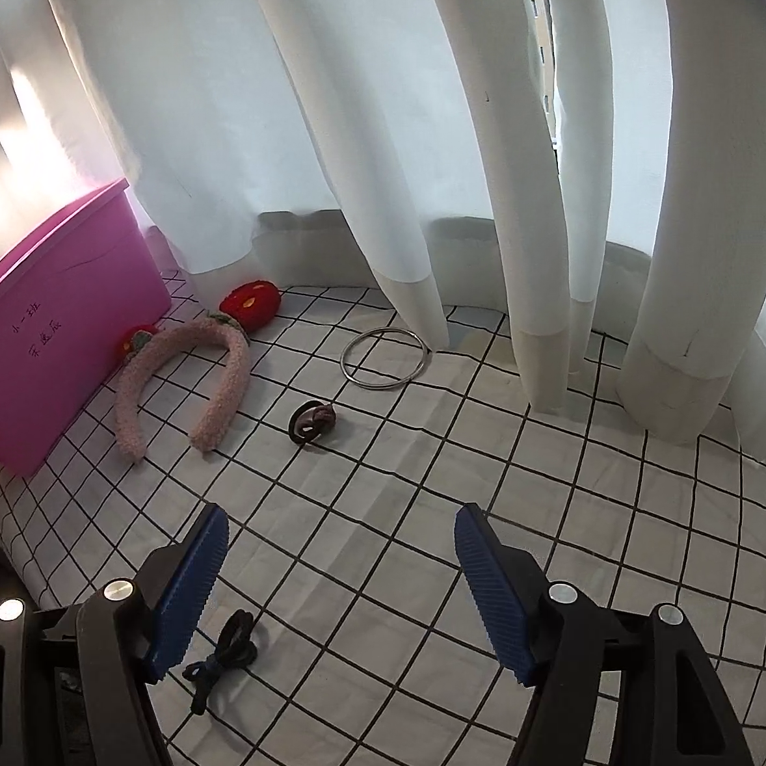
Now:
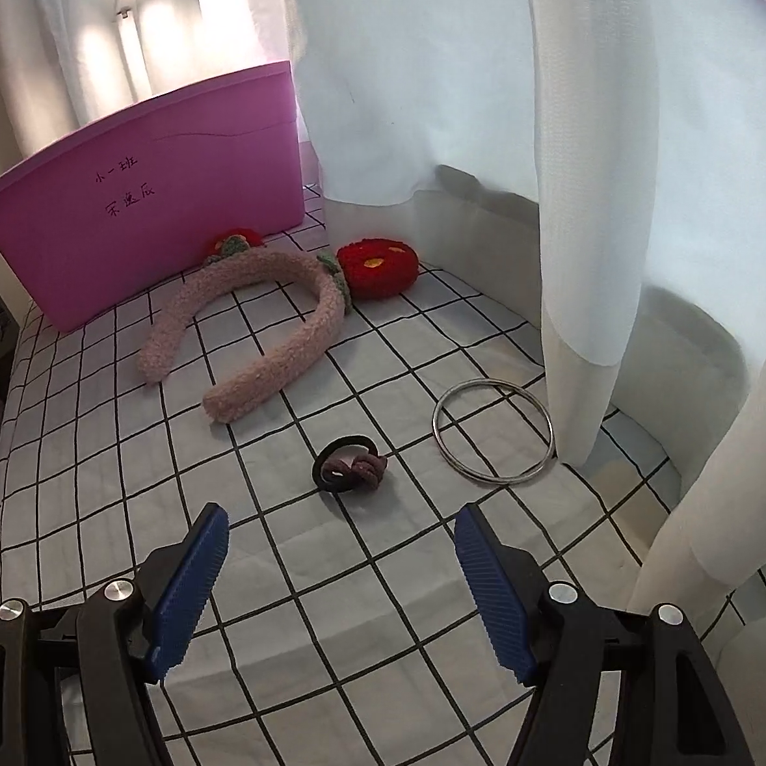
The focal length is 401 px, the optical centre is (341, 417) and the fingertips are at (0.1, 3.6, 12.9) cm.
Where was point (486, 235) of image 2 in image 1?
[313, 247]
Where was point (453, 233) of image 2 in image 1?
[289, 257]
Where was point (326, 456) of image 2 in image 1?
[294, 423]
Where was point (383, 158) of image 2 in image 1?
[225, 226]
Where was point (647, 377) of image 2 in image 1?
[460, 278]
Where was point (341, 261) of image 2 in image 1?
[226, 311]
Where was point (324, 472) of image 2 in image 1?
[299, 431]
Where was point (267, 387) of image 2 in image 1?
[228, 412]
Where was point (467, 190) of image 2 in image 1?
[286, 222]
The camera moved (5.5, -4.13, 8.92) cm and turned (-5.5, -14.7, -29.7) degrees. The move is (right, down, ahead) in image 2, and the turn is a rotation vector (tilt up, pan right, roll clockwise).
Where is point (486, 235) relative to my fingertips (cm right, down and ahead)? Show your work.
In image 1: (313, 247)
Lens distortion: too large to triangulate
Depth ≈ 26.5 cm
Right of the camera ≈ 10.8 cm
Down from the camera ≈ -13.7 cm
Offset = (right, down, depth) - fingertips = (10.8, -13.7, 26.5) - (0.1, 3.6, 12.9) = (10.7, -17.3, 13.6) cm
Is that point where the fingertips would close? no
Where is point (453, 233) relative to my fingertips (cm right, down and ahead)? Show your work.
In image 1: (289, 257)
Lens distortion: too large to triangulate
Depth ≈ 29.3 cm
Right of the camera ≈ 9.1 cm
Down from the camera ≈ -15.1 cm
Offset = (right, down, depth) - fingertips = (9.1, -15.1, 29.3) - (0.1, 3.6, 12.9) = (9.0, -18.7, 16.4) cm
Is that point where the fingertips would close? no
